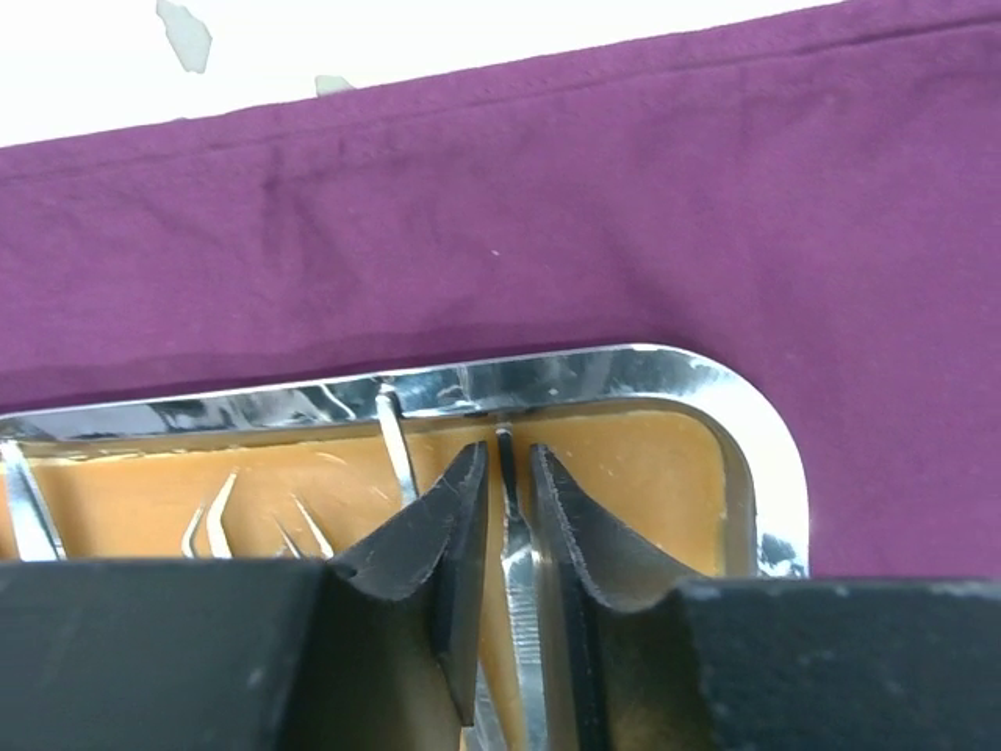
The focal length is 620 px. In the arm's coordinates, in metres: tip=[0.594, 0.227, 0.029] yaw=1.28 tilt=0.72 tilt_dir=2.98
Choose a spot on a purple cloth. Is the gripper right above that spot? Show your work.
Purple cloth: pixel (767, 194)
Spot straight below the gripper: (507, 457)
Offset right in the image ≈ 0.058 m
Offset up in the image ≈ 0.061 m
Image right, in the arm's axes = (cos(yaw), sin(yaw)) = (cos(1.28), sin(1.28)) = (0.287, 0.958)
Image up, in the arm's axes = (-sin(yaw), cos(yaw)) = (-0.958, 0.287)
Move = offset right × image right + offset up × image up = 0.058 × (0.287, 0.958) + 0.061 × (-0.958, 0.287) = (-0.042, 0.073) m
Target = tip + move = (0.594, 0.227) + (-0.042, 0.073) = (0.552, 0.300) m
Length of the move = √((-0.042)² + 0.073²) = 0.084 m
Lined up (within 0.02 m)? 0.084 ≥ 0.02, so no
